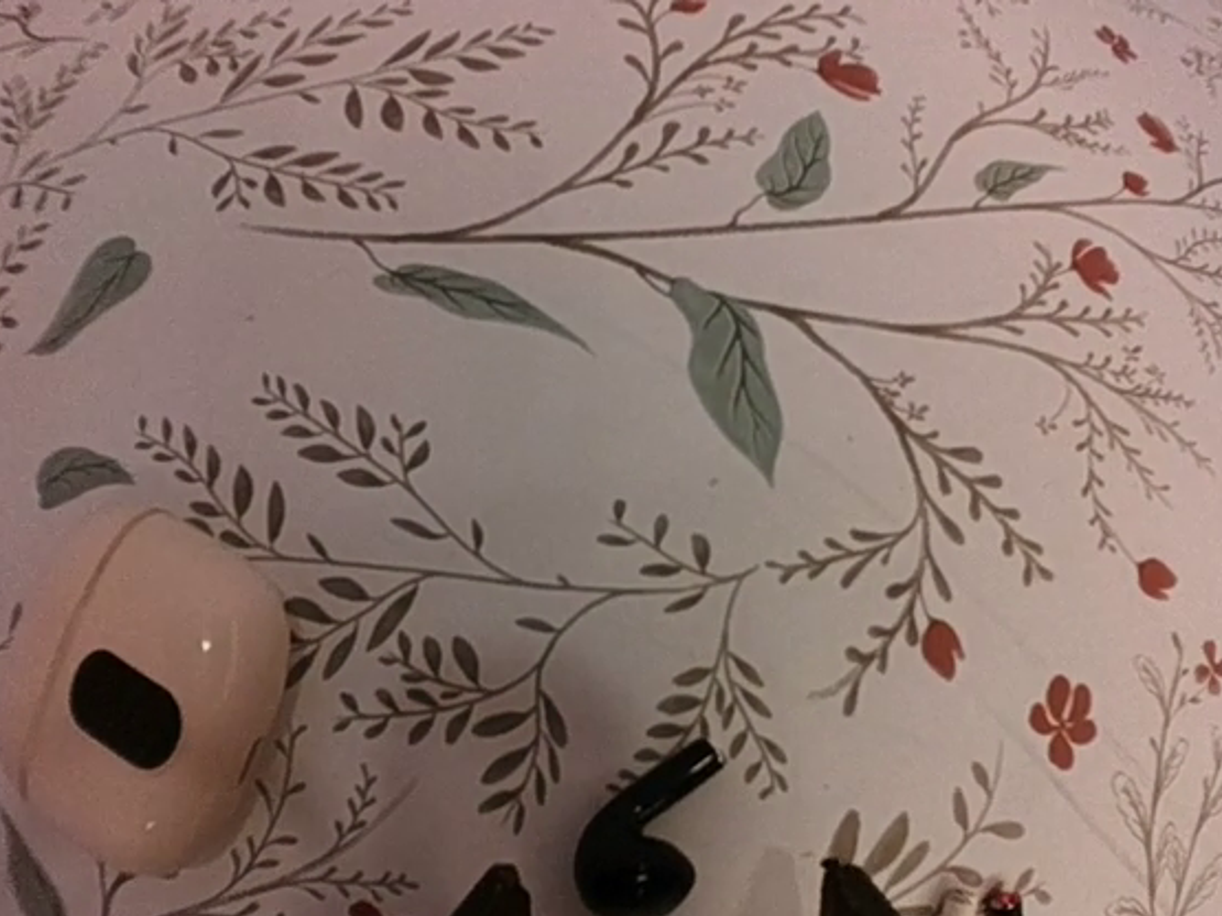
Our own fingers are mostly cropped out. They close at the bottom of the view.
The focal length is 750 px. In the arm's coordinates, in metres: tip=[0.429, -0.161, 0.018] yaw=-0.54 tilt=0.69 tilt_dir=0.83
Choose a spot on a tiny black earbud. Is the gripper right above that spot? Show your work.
Tiny black earbud: at (633, 875)
Spot straight below the gripper: (666, 883)
Error right in the image ≈ -0.005 m
Error up in the image ≈ 0.002 m
Image right, in the arm's axes = (cos(yaw), sin(yaw)) = (cos(-0.54), sin(-0.54)) = (0.858, -0.514)
Image up, in the arm's axes = (-sin(yaw), cos(yaw)) = (0.514, 0.858)
Move = error right × image right + error up × image up = -0.005 × (0.858, -0.514) + 0.002 × (0.514, 0.858) = (-0.003, 0.004) m
Target = tip + move = (0.429, -0.161) + (-0.003, 0.004) = (0.426, -0.157) m
Distance to move = √((-0.003)² + 0.004²) = 0.005 m
Lined up (within 0.02 m)? 0.005 < 0.02, so yes
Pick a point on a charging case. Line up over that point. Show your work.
Charging case: at (148, 650)
Spot straight below the gripper: (666, 883)
Error right in the image ≈ -0.074 m
Error up in the image ≈ 0.030 m
Image right, in the arm's axes = (cos(yaw), sin(yaw)) = (cos(-0.54), sin(-0.54)) = (0.858, -0.514)
Image up, in the arm's axes = (-sin(yaw), cos(yaw)) = (0.514, 0.858)
Move = error right × image right + error up × image up = -0.074 × (0.858, -0.514) + 0.030 × (0.514, 0.858) = (-0.048, 0.064) m
Target = tip + move = (0.429, -0.161) + (-0.048, 0.064) = (0.381, -0.097) m
Distance to move = √((-0.048)² + 0.064²) = 0.080 m
Lined up to begin with (within 0.02 m)? 0.080 ≥ 0.02, so no
